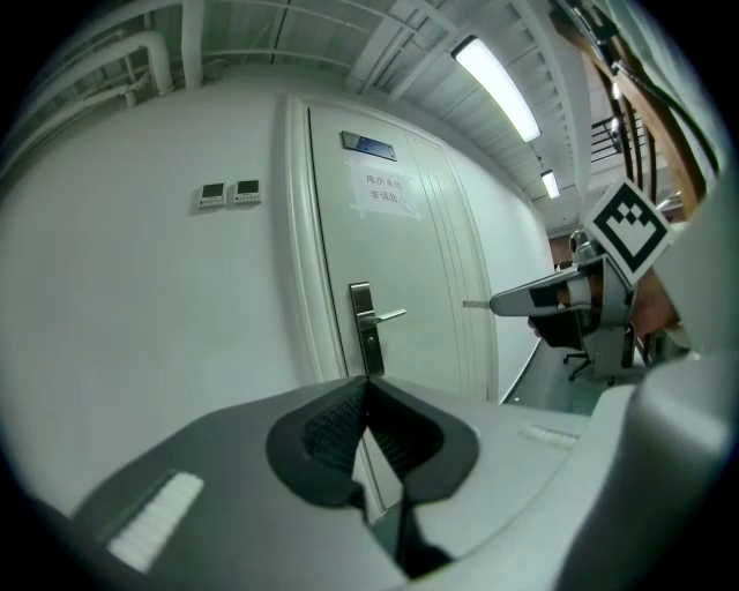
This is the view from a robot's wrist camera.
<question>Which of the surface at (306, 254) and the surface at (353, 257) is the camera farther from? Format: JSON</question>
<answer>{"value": "surface at (353, 257)"}</answer>
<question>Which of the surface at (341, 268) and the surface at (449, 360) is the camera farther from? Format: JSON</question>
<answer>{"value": "surface at (449, 360)"}</answer>
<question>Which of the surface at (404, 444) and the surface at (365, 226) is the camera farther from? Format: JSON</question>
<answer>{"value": "surface at (365, 226)"}</answer>
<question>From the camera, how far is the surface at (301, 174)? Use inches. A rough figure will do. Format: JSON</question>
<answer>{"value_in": 19}</answer>
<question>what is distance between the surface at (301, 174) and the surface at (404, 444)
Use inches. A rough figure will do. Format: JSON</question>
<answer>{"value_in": 27}</answer>
